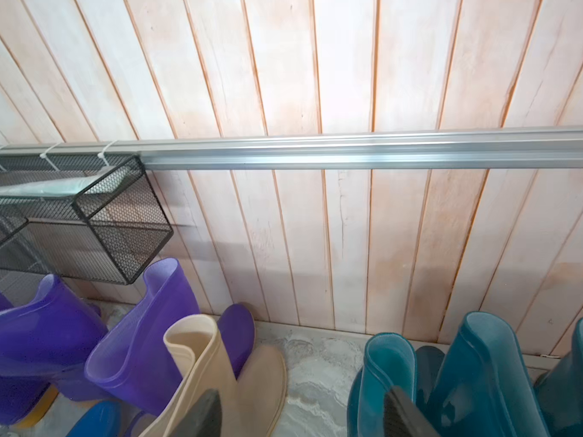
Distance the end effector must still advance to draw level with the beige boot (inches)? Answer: 9.3 in.
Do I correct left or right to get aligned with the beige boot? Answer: Left.
